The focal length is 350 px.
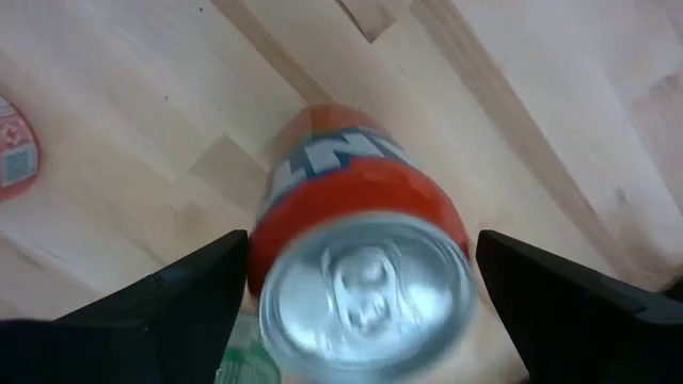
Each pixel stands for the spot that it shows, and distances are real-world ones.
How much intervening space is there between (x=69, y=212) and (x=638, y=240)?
360mm

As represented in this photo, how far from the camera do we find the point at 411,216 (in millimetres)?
77

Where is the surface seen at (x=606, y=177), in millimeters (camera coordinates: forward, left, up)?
(213, -166, 7)

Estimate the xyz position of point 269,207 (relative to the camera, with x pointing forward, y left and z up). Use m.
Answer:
(0.093, 0.019, -0.005)

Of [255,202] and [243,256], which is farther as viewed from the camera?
[255,202]

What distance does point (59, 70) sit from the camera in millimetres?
169

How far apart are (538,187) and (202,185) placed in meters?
0.20

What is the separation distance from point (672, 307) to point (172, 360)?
9.3 cm

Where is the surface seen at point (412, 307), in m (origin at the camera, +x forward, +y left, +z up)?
(0.085, -0.018, -0.029)

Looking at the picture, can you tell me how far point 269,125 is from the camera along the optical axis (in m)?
0.19

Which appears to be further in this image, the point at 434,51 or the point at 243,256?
the point at 434,51

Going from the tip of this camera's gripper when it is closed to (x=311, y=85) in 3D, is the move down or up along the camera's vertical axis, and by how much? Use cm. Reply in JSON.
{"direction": "up", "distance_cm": 7.2}

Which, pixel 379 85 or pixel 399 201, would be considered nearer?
pixel 399 201

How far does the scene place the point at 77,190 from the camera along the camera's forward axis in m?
0.19

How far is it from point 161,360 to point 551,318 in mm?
80

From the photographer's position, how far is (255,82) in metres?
0.18

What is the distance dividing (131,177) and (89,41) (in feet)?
0.23

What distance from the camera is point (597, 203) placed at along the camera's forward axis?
220 millimetres

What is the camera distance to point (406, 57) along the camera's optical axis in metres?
0.18

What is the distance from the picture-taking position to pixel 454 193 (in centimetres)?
21.0

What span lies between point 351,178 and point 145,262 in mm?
183

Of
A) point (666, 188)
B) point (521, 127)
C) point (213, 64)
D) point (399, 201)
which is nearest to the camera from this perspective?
point (399, 201)

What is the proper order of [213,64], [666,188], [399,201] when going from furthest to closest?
[666,188]
[213,64]
[399,201]

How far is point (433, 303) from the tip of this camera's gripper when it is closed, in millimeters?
29

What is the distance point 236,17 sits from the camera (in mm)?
166

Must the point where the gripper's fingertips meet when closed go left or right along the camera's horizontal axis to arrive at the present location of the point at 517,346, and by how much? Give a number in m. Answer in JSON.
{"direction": "right", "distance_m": 0.036}

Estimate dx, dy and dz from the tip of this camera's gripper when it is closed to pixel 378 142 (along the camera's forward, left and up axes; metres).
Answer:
(0.006, -0.002, 0.034)
